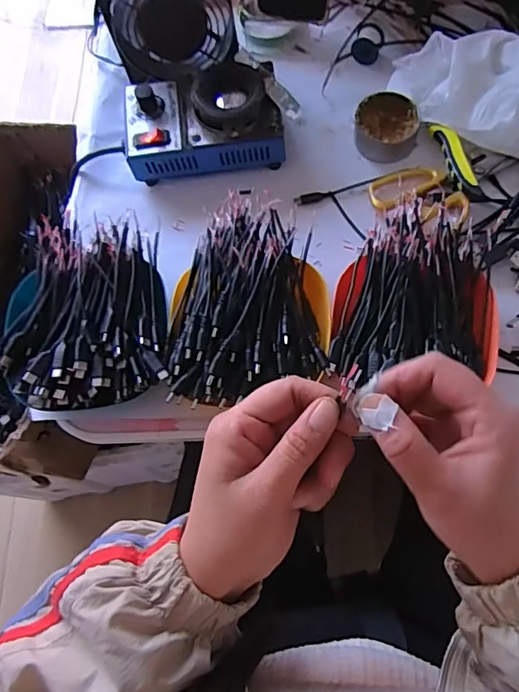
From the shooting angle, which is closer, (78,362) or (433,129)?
(78,362)

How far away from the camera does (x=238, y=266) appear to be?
430 mm

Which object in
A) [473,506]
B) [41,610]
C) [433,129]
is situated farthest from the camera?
[433,129]

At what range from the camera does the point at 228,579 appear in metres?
0.260

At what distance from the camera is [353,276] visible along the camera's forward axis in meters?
0.442

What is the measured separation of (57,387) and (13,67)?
128.5 cm

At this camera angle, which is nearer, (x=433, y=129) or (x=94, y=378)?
(x=94, y=378)

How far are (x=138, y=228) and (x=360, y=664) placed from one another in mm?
400

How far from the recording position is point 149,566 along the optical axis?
273mm

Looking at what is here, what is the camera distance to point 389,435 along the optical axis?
238 mm

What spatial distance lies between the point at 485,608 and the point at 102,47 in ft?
2.099

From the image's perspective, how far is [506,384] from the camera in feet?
1.378

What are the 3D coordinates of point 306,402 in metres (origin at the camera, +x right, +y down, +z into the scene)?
(0.026, 0.030, 0.269)

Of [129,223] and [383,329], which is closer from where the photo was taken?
[383,329]

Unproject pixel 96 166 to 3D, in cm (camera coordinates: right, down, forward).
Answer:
(-16.1, -17.9, 55.5)

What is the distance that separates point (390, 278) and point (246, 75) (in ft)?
0.797

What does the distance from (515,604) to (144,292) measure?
0.357m

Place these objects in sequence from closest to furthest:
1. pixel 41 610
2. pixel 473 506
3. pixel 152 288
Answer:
1. pixel 473 506
2. pixel 41 610
3. pixel 152 288

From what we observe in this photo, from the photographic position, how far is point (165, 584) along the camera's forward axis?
264 mm

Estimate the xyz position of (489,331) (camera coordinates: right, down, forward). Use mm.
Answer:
(192, -12, 411)

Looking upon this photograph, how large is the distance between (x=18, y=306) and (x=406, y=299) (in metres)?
0.325

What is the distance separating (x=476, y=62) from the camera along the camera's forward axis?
513mm

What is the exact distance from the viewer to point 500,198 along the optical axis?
1.615ft
